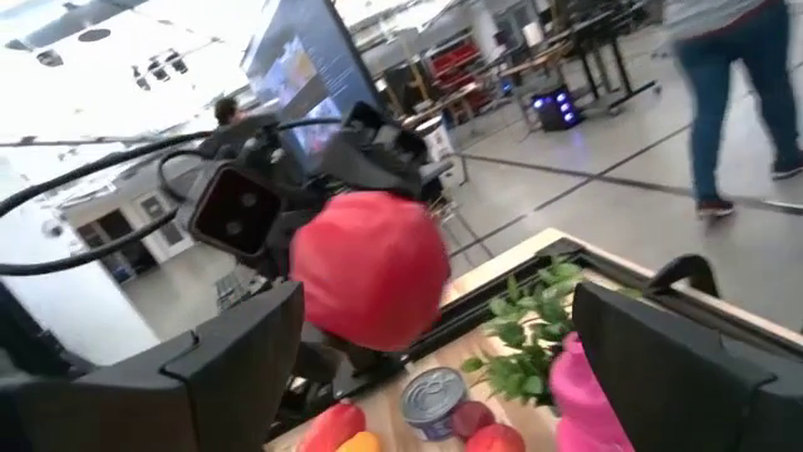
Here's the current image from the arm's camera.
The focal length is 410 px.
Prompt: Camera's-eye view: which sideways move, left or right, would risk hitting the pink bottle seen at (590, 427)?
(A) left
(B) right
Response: (B)

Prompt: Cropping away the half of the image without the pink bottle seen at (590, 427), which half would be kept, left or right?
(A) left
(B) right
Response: (B)

